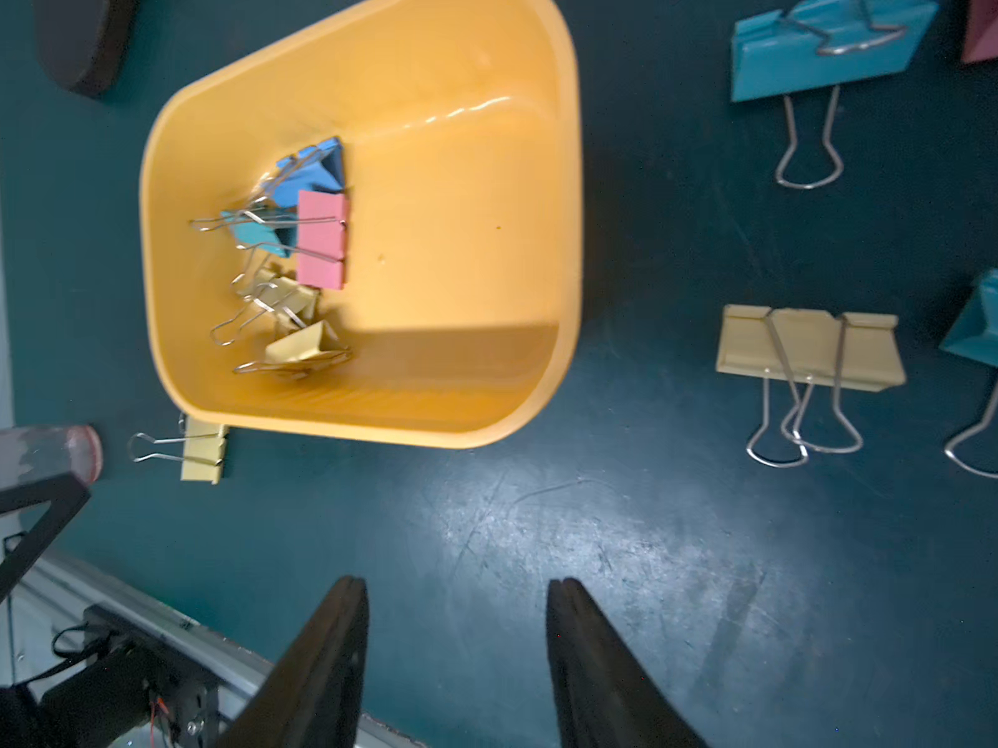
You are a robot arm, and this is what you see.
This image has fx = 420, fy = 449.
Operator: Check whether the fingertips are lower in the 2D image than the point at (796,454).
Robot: yes
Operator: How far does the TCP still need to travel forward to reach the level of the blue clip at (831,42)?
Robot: roughly 4.5 in
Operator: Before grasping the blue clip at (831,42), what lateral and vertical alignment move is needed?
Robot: 5.2 in to the right, 4.6 in up
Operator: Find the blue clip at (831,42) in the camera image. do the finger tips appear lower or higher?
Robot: lower
